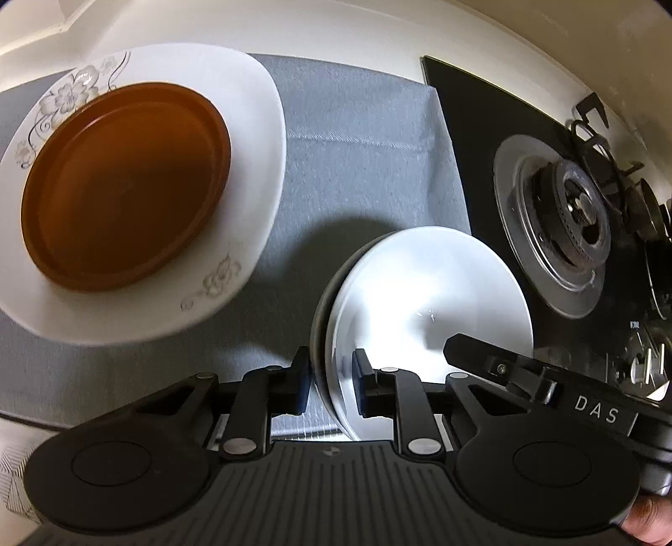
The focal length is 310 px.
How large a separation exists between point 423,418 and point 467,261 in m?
0.112

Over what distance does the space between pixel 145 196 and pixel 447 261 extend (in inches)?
6.99

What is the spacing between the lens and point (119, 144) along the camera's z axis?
0.512 feet

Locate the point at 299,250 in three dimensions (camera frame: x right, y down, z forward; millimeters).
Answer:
(-20, -18, 183)

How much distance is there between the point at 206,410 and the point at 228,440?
0.064 ft

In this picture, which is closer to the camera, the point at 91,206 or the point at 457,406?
the point at 457,406

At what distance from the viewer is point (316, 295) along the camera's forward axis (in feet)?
0.594

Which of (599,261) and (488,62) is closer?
(599,261)

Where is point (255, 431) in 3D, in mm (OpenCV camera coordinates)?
(-18, 35, 65)

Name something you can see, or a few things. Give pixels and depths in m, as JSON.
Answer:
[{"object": "white bowl", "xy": [428, 289], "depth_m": 0.170}, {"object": "grey mat", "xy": [360, 167], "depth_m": 0.206}, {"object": "burner", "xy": [558, 222], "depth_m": 0.224}]

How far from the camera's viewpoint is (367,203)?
7.94 inches

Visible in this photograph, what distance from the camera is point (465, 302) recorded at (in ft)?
0.562

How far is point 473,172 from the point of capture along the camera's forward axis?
24.1cm

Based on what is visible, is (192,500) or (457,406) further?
(457,406)

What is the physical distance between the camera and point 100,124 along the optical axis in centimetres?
15.1

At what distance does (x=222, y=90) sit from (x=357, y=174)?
110mm

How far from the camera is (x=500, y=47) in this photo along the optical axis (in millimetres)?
292

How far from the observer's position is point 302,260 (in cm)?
18.3
